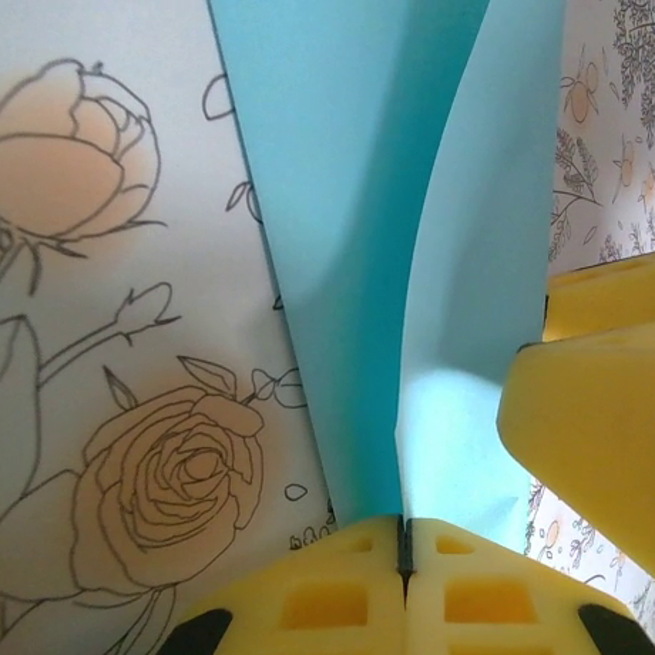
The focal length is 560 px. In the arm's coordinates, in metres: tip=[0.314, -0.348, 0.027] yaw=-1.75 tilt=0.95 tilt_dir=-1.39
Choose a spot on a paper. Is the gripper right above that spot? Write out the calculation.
Paper: at (124, 454)
Going straight down, the gripper lands at: (404, 545)
Gap right in the picture: about -0.040 m
Gap up in the picture: about 0.026 m
Picture right, in the arm's axes = (cos(yaw), sin(yaw)) = (cos(-1.75), sin(-1.75)) = (-0.178, -0.984)
Picture up, in the arm's axes = (-sin(yaw), cos(yaw)) = (0.984, -0.178)
Move = gap right * picture right + gap up * picture up = -0.040 * (-0.178, -0.984) + 0.026 * (0.984, -0.178) = (0.033, 0.035) m
Target = tip + move = (0.314, -0.348) + (0.033, 0.035) = (0.347, -0.313) m
Distance to move = sqrt(0.033^2 + 0.035^2) = 0.048 m
Lined up (within 0.02 m)? 0.048 >= 0.02, so no
